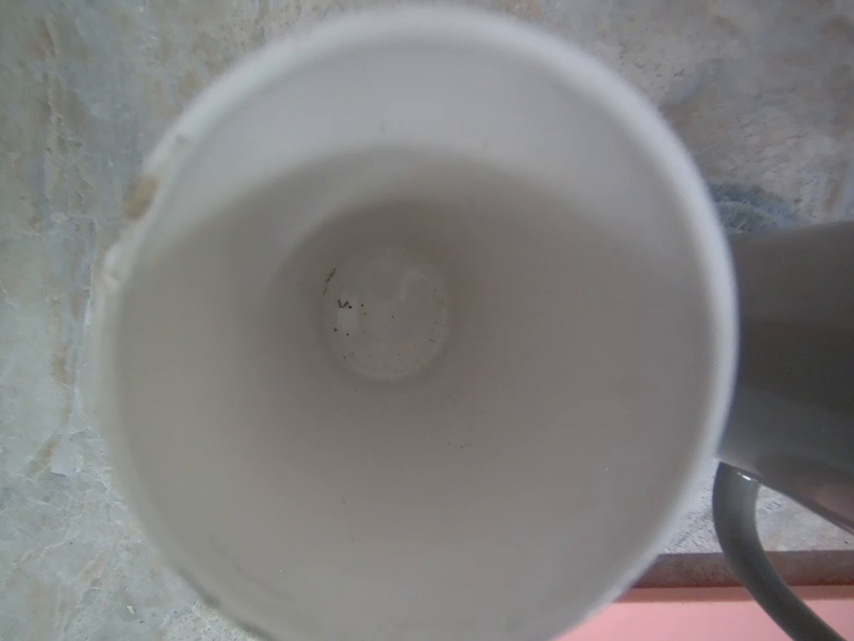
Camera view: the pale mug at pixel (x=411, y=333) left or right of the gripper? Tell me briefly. I'd say right.
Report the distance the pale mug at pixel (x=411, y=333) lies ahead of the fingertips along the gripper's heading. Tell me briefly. Estimated 69 millimetres.
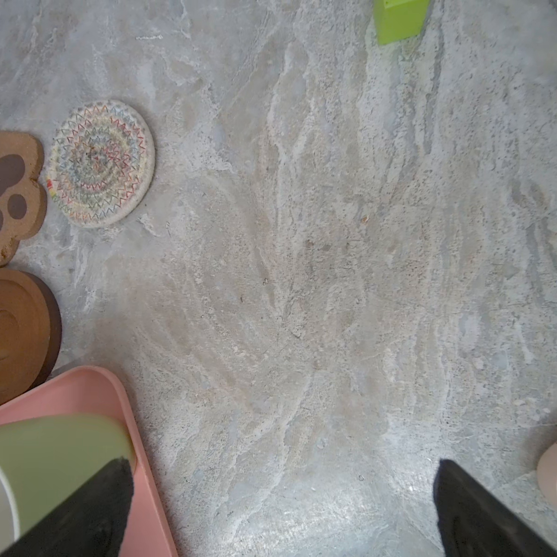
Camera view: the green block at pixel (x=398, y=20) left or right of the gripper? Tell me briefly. I'd say right.
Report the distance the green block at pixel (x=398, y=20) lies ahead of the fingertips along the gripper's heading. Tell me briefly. Estimated 220 millimetres.
